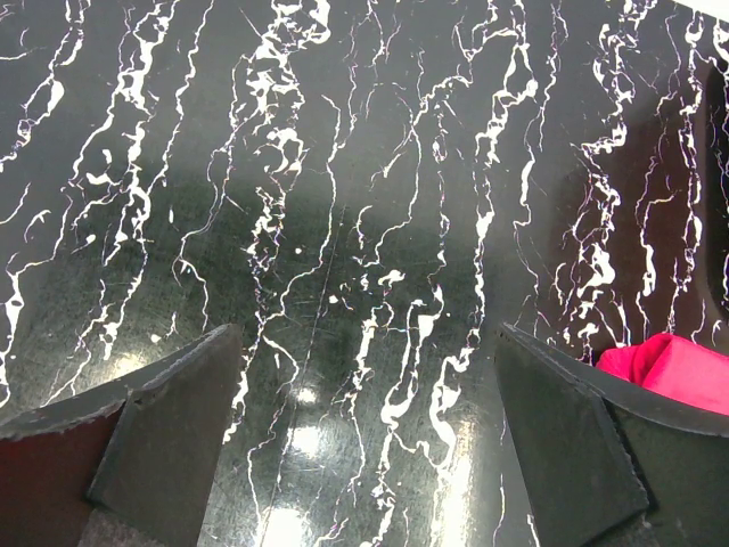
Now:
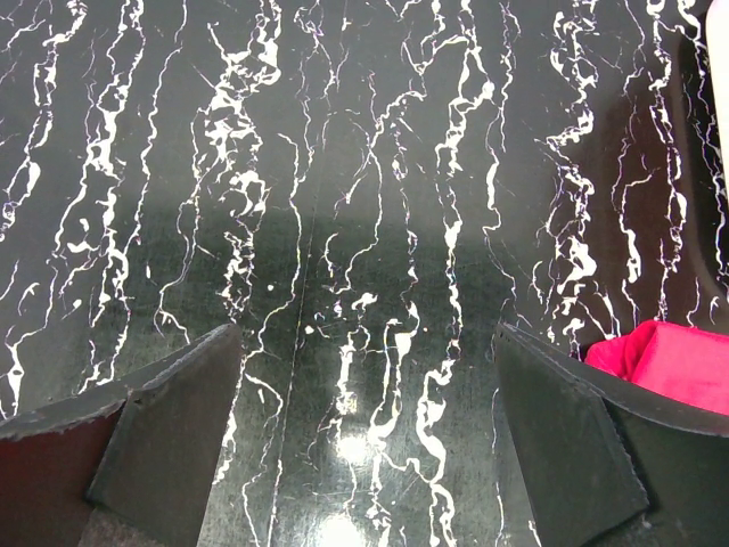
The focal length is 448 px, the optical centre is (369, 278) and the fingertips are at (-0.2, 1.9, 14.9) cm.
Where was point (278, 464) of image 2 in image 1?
[287, 432]
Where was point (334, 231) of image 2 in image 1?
[368, 203]
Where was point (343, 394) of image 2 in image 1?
[360, 369]
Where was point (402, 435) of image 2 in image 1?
[415, 417]
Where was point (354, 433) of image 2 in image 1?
[368, 410]
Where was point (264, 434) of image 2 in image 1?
[276, 400]
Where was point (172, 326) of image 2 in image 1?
[191, 276]
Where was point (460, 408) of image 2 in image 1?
[474, 397]
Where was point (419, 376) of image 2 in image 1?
[438, 360]
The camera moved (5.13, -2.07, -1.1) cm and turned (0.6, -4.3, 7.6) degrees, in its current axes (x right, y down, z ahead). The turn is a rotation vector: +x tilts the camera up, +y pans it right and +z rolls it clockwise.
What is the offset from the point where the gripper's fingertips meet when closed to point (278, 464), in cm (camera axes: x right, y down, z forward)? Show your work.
In image 1: (287, 432)
Lens distortion: small
Corrected for the turn = (287, 432) rotated by (-0.6, 4.3, -7.6) degrees = (342, 443)
Disparity in x = 342 - 278 = 64 px
Pixels from centre = 342 - 369 = -27 px
Depth = (focal length × move right - pixels from centre × move ahead) / disparity = (448 × 5.13 - (-27) × (-1.1)) / 64 = (2298.24 - 29.7) / 64 = 2268.54 / 64 = 35.4 cm
Right of the camera ≈ -7.2 cm
Down from the camera ≈ 14.9 cm
From the fingertips = (right, down, depth) - fingertips = (-7.2, 14.9, 35.4) - (-0.2, 1.9, 14.9) = (-7.0, 13.0, 20.5) cm
Between the fingers? no
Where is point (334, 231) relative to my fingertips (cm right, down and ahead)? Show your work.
In image 1: (368, 203)
Lens distortion: small
Corrected for the turn = (368, 203) rotated by (-0.6, 4.3, -7.6) degrees = (392, 206)
Disparity in x = 392 - 334 = 58 px
Pixels from centre = 392 - 369 = 23 px
Depth = (focal length × move right - pixels from centre × move ahead) / disparity = (448 × 5.13 - 23 × (-1.1)) / 58 = (2298.24 - (-25.3)) / 58 = 2323.54 / 58 = 40.1 cm
Right of the camera = (x - centre x) × depth / focal length = (334 - 369) × 40.1 / 448 = -3.1 cm
Down from the camera = (y - centre y) × depth / focal length = (231 - 278) × 40.1 / 448 = -4.2 cm
From the fingertips = (right, down, depth) - fingertips = (-3.1, -4.2, 40.1) - (-0.2, 1.9, 14.9) = (-2.9, -6.1, 25.2) cm
Between the fingers? no
